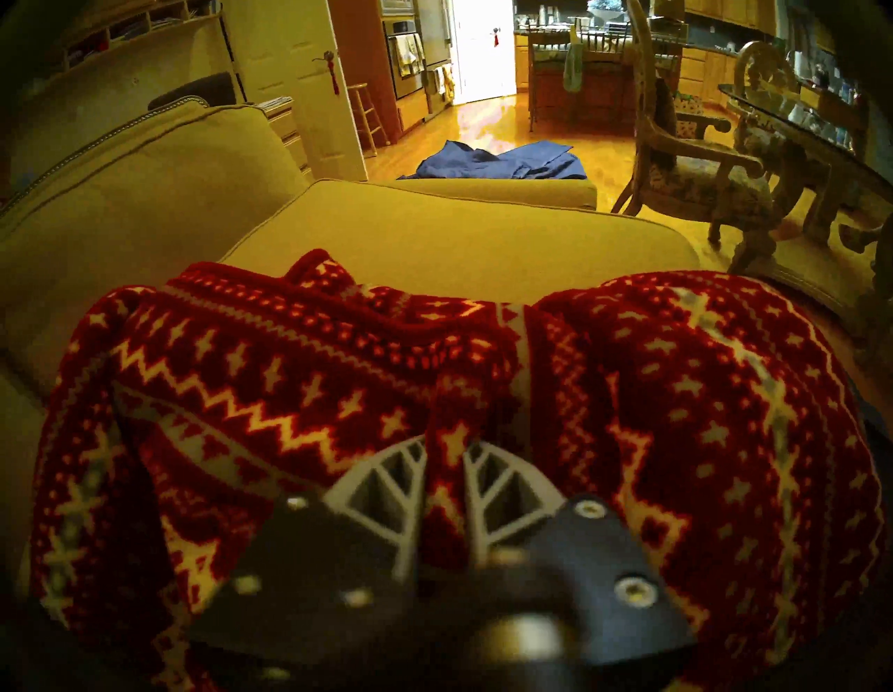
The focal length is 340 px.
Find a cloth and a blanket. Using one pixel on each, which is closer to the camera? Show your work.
Cloth: pixel (541, 159), depth ≈ 238.2 cm
Blanket: pixel (686, 397), depth ≈ 9.9 cm
Compare the depths: 9.9 < 238.2
Answer: blanket
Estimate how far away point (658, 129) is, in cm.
99.0
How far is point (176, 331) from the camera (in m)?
0.133
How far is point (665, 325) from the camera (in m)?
0.120
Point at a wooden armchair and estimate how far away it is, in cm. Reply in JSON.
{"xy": [696, 181], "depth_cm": 102.5}
